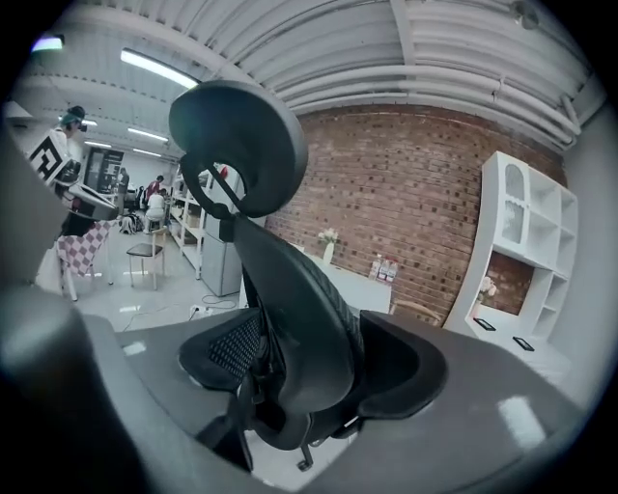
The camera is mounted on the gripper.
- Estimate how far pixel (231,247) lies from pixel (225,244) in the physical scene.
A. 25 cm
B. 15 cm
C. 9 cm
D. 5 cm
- C. 9 cm
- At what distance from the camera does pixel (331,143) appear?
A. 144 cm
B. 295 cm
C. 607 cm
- A. 144 cm
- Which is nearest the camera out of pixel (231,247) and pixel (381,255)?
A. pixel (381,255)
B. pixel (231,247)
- A. pixel (381,255)
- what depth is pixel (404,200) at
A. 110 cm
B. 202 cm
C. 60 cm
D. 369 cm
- A. 110 cm
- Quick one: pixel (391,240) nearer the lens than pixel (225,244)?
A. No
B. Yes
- B. Yes
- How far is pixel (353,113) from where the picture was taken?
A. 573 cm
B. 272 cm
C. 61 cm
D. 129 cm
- D. 129 cm
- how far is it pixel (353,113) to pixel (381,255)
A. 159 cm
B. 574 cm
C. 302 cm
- A. 159 cm
